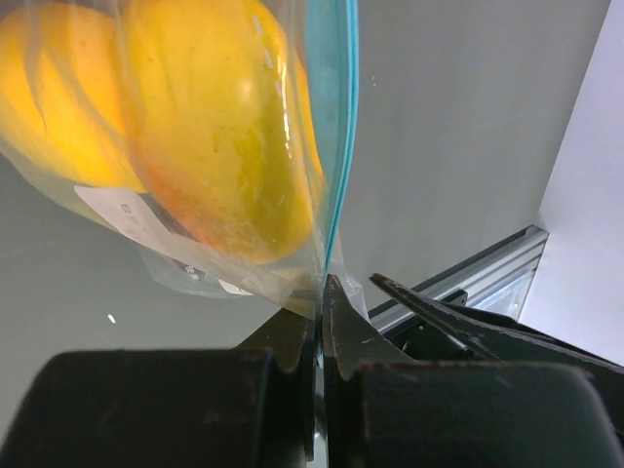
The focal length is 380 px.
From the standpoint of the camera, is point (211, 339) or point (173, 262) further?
point (211, 339)

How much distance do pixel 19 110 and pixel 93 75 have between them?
34 mm

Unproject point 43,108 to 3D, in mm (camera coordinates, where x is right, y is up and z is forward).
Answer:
(-120, 55, 165)

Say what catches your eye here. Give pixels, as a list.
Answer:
- teal zip strip (336,146)

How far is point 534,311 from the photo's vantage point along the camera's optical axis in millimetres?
687

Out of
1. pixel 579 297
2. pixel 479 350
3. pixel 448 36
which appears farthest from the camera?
pixel 579 297

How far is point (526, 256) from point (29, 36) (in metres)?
0.650

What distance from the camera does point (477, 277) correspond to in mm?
534

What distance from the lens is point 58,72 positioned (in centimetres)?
16.6

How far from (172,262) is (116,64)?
123 millimetres

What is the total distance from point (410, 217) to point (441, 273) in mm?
126

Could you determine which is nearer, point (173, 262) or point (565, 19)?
point (173, 262)

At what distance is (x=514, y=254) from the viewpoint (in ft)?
1.885

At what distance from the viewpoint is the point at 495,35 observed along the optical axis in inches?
13.10

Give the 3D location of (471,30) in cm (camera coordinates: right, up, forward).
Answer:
(12.8, 16.9, 31.3)

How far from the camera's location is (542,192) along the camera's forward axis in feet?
1.766

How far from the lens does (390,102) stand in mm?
298

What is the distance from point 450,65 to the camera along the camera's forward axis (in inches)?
12.51
